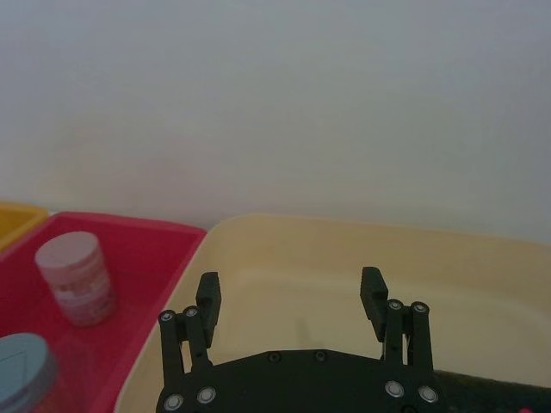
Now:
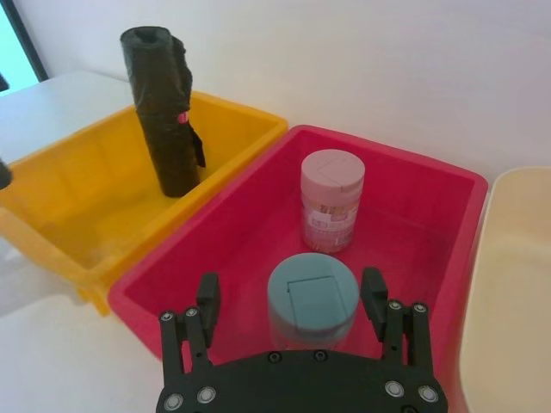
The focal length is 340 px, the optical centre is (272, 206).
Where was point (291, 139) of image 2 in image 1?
[45, 228]
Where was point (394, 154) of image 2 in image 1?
[138, 224]
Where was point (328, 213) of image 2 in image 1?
[69, 291]
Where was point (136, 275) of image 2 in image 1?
out of view
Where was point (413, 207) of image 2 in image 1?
[170, 265]
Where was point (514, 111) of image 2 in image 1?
[231, 174]
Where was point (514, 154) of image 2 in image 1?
[246, 205]
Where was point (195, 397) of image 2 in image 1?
on the gripper
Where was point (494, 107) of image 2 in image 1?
[218, 173]
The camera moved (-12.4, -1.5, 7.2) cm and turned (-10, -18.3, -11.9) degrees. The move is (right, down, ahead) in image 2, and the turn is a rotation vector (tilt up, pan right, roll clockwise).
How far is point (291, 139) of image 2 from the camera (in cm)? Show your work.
Same point in image 1: (45, 228)
Lens distortion: small
Without the rotation = (45, 228) rotated by (10, 18.3, 11.9) degrees = (182, 138)
Parallax in x = 182 - 291 = -109 px
Pixels from centre = 182 - 272 = -90 px
Depth = (focal length * move right - pixels from centre * move ahead) / parallax = (340 * (-12.4) - (-90) * 7.2) / (-109) = (-4216 - (-648)) / (-109) = -3568 / (-109) = 32.7 cm
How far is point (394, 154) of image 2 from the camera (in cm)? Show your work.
Same point in image 1: (138, 224)
Lens distortion: small
Without the rotation = (138, 224) rotated by (10, 18.3, 11.9) degrees = (257, 150)
Parallax in x = 257 - 394 = -137 px
Pixels from centre = 257 - 272 = -15 px
Depth = (focal length * move right - pixels from centre * move ahead) / parallax = (340 * (-12.4) - (-15) * 7.2) / (-137) = (-4216 - (-108)) / (-137) = -4108 / (-137) = 30.0 cm
